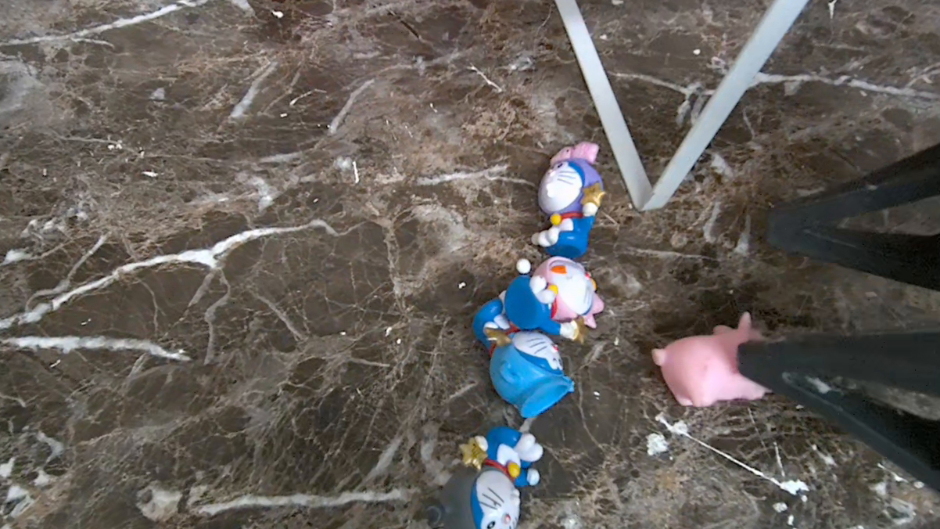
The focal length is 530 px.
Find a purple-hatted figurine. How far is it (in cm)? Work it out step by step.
Pixel: (569, 197)
Edges: (539, 188), (598, 206)
Size in the image = sqrt((598 - 539)**2 + (206 - 188)**2) = 62 px
Physical size ~ 2.8 cm
Distance = focal length * physical size / size in the image = 530 * 2.8 / 62 = 23.9 cm
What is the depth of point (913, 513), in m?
0.21
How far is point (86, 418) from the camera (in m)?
0.22
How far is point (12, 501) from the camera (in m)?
0.20
